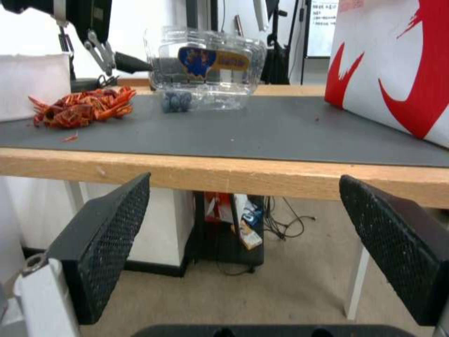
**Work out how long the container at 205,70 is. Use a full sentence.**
The real-world length of the container at 205,70 comes to approximately 20.8 cm.

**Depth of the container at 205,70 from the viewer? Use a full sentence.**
By my estimate, the container at 205,70 is 42.7 cm from the camera.

